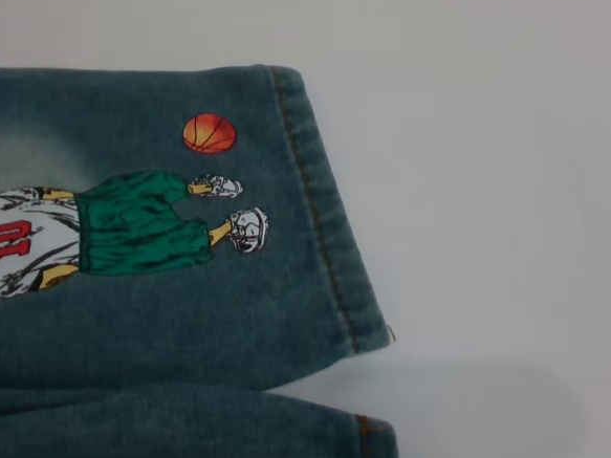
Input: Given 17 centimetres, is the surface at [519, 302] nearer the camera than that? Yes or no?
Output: No.
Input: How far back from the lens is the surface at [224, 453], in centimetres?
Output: Roughly 22.7 centimetres.
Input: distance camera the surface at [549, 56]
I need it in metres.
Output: Roughly 0.400 metres.
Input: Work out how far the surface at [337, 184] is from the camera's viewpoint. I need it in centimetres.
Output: Roughly 32.3 centimetres.
